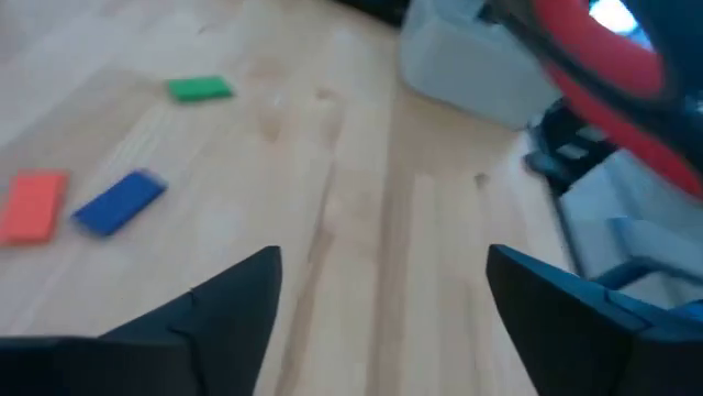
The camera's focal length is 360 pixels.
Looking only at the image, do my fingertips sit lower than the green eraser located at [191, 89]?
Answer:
Yes.
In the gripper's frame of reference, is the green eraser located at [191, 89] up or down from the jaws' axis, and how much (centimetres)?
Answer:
Up by 4.3 centimetres.
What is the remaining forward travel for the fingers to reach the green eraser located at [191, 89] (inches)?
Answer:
~7.7 inches.
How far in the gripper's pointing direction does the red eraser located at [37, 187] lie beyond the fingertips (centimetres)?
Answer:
~8.5 centimetres.
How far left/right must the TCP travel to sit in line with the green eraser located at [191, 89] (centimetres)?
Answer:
Left by 13.9 centimetres.
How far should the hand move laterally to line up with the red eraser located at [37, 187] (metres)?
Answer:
Left by 0.182 metres.
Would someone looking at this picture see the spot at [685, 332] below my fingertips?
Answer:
Yes.
